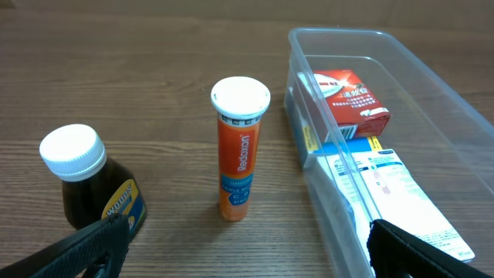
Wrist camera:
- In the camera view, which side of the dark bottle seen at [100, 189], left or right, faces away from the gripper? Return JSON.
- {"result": "left"}
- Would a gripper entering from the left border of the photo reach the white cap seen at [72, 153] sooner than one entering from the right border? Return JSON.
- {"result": "yes"}
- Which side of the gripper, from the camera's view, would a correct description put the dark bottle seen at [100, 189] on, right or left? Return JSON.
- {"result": "left"}
